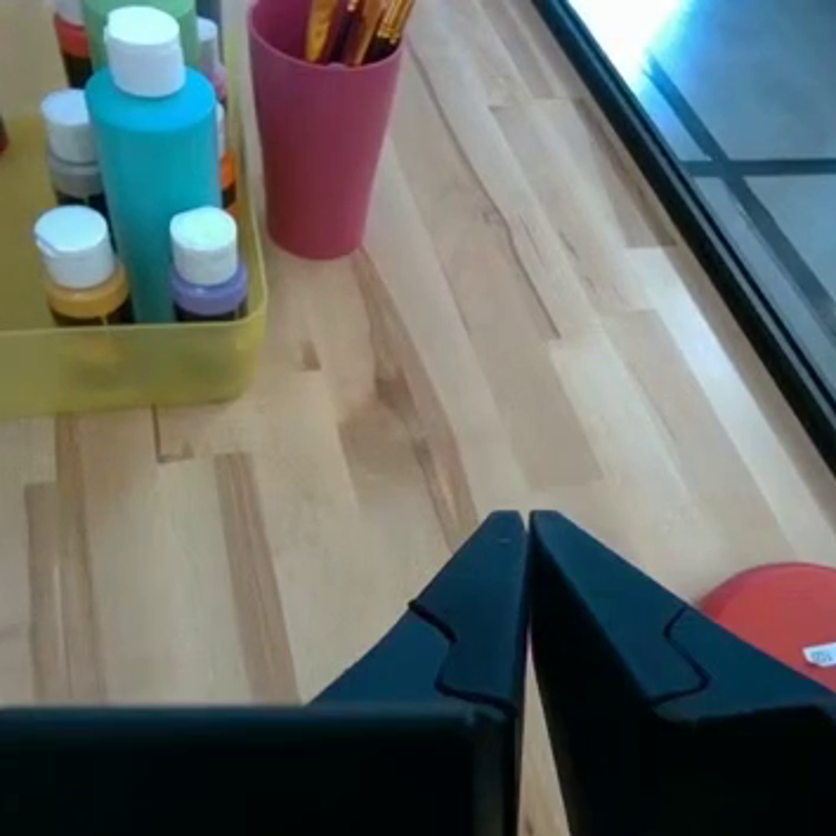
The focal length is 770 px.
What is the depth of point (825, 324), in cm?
184.6
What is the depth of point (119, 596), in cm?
32.6
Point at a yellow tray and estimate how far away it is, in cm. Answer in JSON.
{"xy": [24, 367], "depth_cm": 33.0}
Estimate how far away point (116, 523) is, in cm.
34.4
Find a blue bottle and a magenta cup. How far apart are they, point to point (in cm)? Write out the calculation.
Blue bottle: pixel (149, 95), depth ≈ 29.5 cm
Magenta cup: pixel (322, 102), depth ≈ 36.7 cm
Offset across the image ≈ 5.9 cm
Depth offset = 36.7 − 29.5 = 7.2 cm
Straight-line distance = √(offset across the image² + depth offset²) = √(5.9² + 7.2²) = 9.3 cm
